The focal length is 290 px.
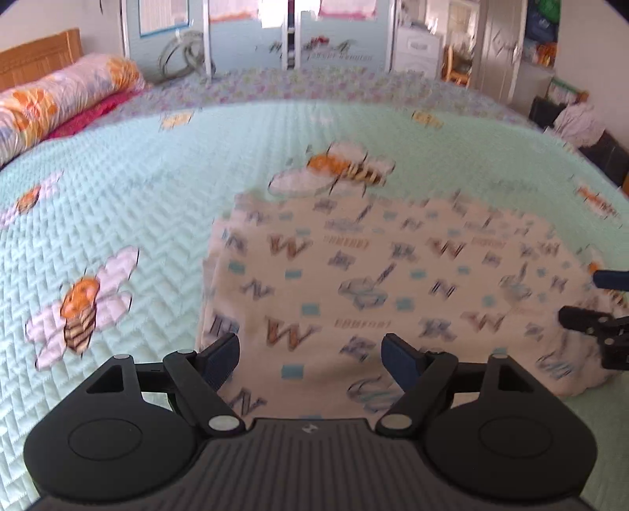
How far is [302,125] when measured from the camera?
501 millimetres

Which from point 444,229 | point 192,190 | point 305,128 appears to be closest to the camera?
point 444,229

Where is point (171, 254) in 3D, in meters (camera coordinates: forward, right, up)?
(0.252, -0.129, 0.012)

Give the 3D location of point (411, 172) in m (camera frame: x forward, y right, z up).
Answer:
(0.373, 0.142, 0.130)

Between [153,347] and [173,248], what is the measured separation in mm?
107

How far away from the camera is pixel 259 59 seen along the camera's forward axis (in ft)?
5.840

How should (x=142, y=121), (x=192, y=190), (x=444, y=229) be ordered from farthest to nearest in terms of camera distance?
(x=142, y=121) → (x=192, y=190) → (x=444, y=229)

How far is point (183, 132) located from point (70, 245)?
13.37 inches

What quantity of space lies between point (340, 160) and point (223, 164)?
0.164 metres

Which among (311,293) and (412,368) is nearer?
(412,368)

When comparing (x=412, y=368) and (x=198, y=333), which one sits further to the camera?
(x=198, y=333)

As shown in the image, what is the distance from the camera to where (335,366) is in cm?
16.6

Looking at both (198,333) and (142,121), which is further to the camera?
(142,121)

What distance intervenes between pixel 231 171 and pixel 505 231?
34.1 centimetres

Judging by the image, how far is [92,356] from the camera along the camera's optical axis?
17.2 centimetres

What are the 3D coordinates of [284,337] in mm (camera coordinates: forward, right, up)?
(179, -15, -44)

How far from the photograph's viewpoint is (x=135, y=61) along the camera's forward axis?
5.219ft

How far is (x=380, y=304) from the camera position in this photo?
0.661 feet

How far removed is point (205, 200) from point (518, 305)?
1.090 ft

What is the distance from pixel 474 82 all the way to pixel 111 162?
3461 mm

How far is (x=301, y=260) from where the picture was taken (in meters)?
0.230

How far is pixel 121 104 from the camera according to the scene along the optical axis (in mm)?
879

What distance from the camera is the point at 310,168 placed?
0.369 metres
